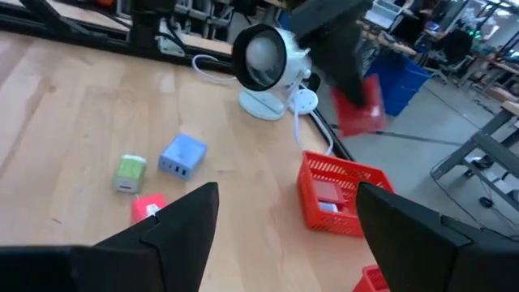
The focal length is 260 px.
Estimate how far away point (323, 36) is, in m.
0.236
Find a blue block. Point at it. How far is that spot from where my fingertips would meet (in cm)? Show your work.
Where the fingertips would meet: pixel (286, 190), depth ~ 10.9 cm
Blue block: pixel (182, 155), depth ~ 34.0 cm
Forward = object depth - fingertip depth = 34.0 - 10.9 = 23.1 cm
Right of the fingertips ~ -11.2 cm
Down from the fingertips ~ -0.7 cm
Distance = sqrt(forward**2 + right**2 + down**2) = sqrt(23.1**2 + (-11.2)**2 + (-0.7)**2) = 25.7 cm
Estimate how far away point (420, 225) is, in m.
0.067
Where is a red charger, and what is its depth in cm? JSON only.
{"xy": [147, 205], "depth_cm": 26.3}
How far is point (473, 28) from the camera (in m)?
4.544
